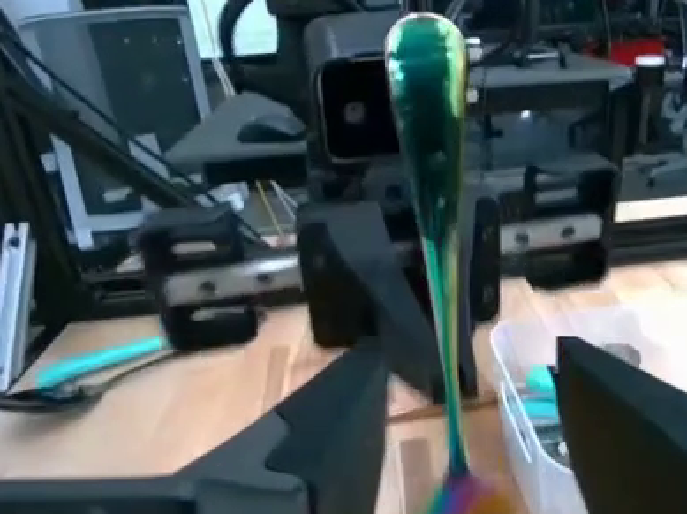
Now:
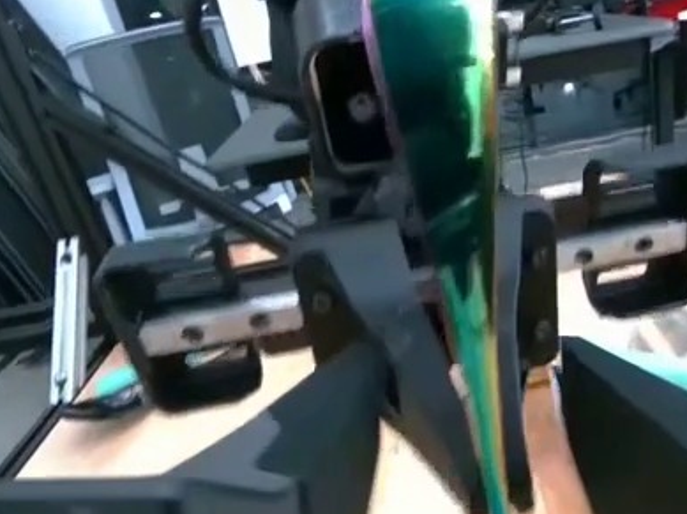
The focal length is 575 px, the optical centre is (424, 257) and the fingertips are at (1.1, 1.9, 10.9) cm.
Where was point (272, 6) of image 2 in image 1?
[281, 22]
